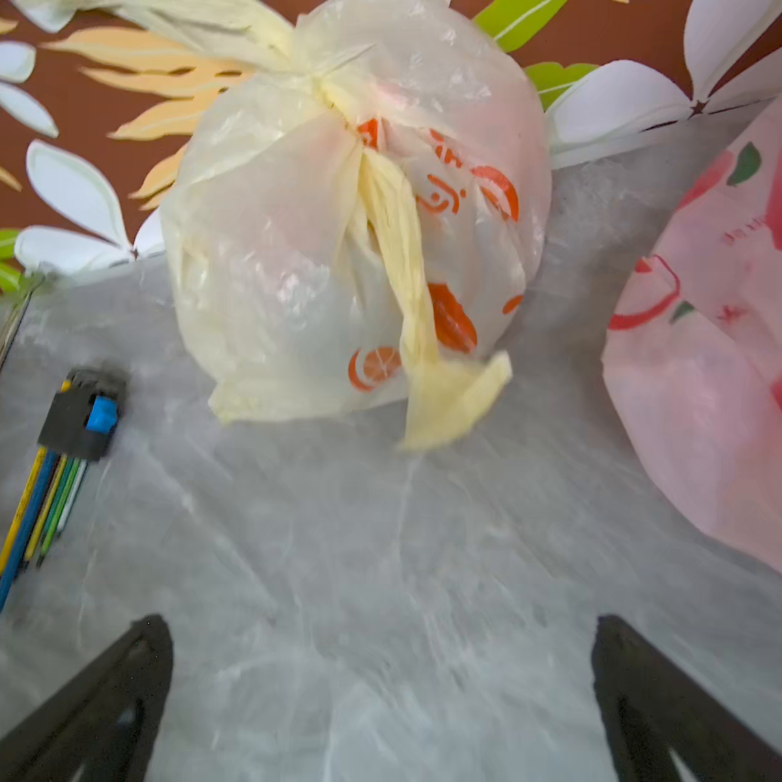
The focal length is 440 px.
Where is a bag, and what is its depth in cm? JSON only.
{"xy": [356, 207], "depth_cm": 20.5}
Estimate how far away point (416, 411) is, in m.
0.138
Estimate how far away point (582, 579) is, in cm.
22.5
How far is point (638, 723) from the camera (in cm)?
8.1
